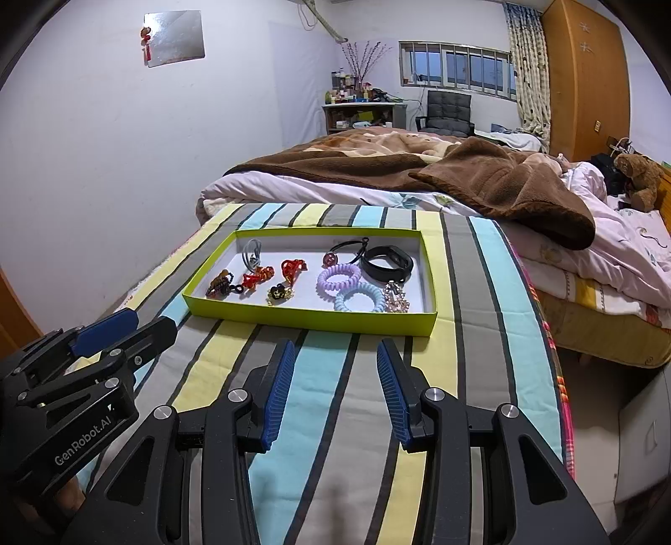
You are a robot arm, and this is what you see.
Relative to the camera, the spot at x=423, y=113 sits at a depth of 81.8 inches.
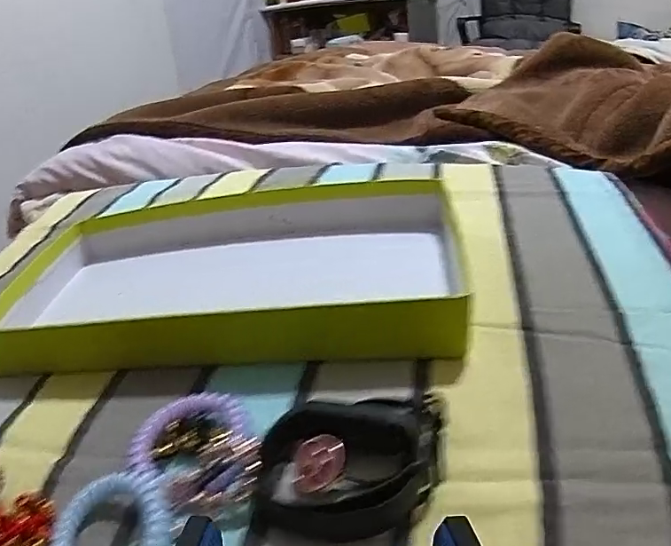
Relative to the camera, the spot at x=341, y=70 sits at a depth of 44.4 inches.
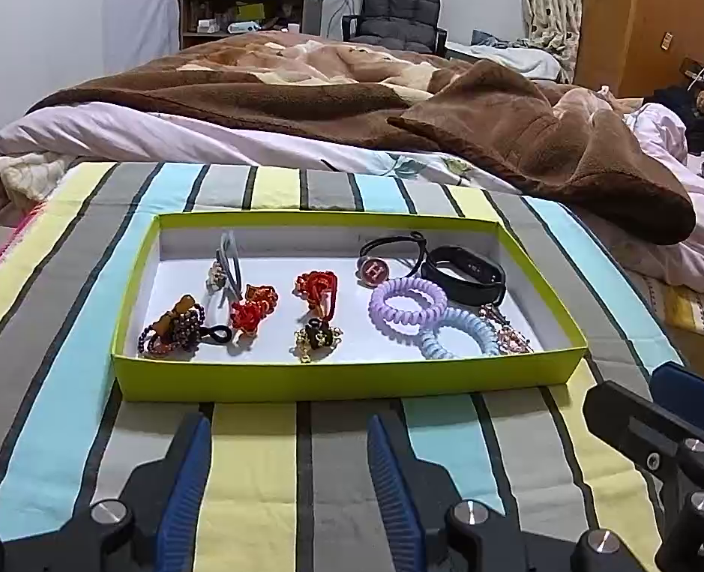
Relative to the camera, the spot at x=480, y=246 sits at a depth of 15.0 inches.
